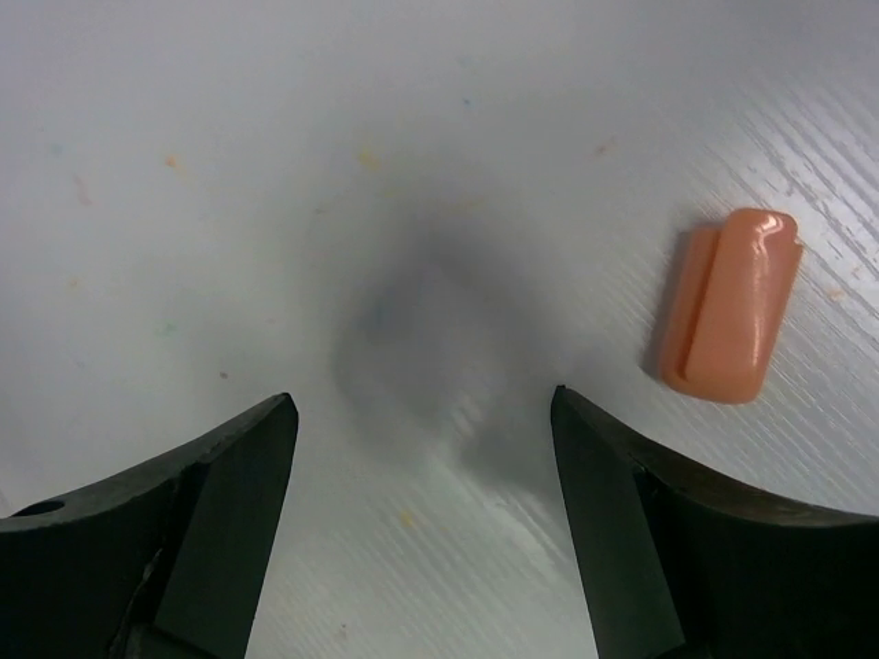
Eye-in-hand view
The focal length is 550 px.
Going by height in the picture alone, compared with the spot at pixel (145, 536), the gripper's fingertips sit higher.
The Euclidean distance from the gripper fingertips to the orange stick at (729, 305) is 0.080 meters.
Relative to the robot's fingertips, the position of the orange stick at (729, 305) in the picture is higher.
